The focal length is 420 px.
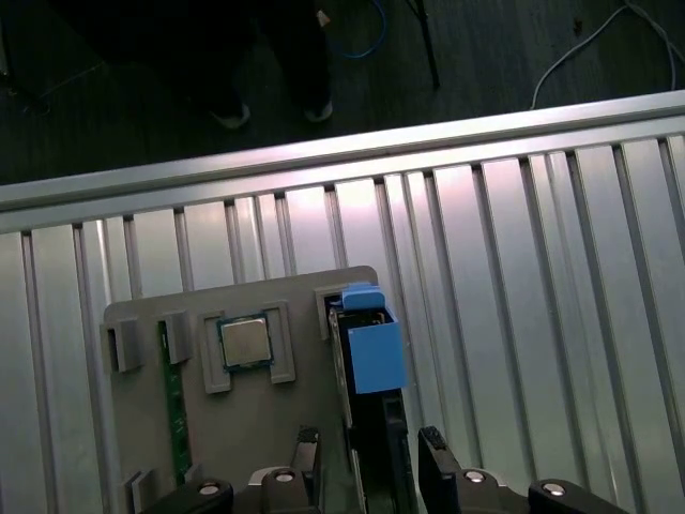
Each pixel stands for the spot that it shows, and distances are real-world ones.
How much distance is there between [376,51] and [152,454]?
3.944 ft

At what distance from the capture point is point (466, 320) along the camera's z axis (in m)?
0.33

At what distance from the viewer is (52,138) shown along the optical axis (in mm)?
1170

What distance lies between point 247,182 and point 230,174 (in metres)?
0.02

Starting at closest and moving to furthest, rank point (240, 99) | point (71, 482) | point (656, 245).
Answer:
point (71, 482) → point (656, 245) → point (240, 99)

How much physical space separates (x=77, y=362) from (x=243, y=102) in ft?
3.31

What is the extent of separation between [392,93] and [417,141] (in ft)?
3.13

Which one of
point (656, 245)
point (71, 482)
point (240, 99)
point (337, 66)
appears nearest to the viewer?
point (71, 482)

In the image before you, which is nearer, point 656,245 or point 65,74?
point 656,245

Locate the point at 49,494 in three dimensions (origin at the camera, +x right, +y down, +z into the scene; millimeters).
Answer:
(-215, 170, 308)

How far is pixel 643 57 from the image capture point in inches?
48.93

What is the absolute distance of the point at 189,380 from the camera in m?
0.31

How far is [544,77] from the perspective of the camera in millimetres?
1229

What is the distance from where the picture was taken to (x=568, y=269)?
336 mm

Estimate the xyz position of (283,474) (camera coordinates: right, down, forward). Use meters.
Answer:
(-0.015, 0.054, 0.106)

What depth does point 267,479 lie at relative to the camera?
0.344 feet

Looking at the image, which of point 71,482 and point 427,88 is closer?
point 71,482

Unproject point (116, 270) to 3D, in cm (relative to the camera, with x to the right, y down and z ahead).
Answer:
(-17.4, 0.6, 32.2)

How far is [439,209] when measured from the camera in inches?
13.28

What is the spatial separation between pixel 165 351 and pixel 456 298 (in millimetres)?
217

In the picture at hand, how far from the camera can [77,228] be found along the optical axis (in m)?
0.33

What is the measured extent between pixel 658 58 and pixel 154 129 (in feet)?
4.87
